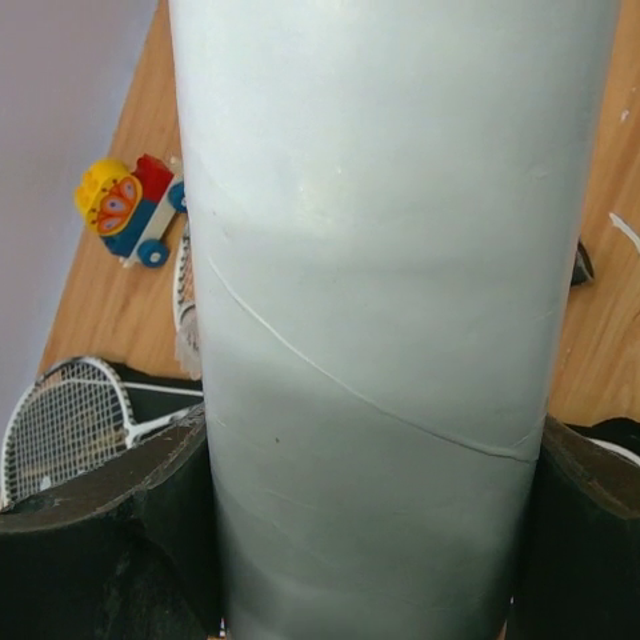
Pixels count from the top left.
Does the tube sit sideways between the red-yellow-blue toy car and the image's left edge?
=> No.
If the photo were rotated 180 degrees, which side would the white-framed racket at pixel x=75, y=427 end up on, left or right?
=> Right.
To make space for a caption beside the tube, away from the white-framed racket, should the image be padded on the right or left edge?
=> Right.
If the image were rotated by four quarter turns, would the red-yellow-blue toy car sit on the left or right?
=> Left.
